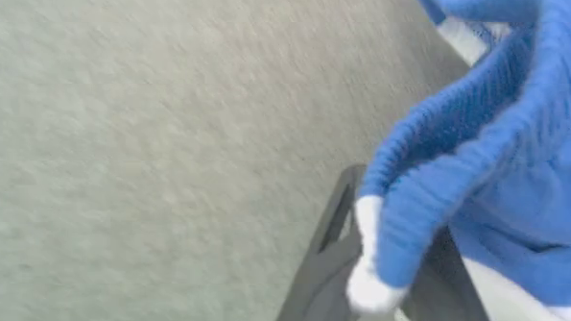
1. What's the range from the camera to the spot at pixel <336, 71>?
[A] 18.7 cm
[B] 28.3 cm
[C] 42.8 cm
A
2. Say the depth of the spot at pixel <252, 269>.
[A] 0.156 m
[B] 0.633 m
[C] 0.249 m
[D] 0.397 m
A
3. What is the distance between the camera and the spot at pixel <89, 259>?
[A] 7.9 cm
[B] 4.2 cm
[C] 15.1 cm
C
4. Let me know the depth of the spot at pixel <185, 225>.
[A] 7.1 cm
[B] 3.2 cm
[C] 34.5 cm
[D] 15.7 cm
D
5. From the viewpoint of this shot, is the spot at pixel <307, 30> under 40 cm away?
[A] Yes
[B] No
A
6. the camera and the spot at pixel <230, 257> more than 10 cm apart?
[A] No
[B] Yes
B
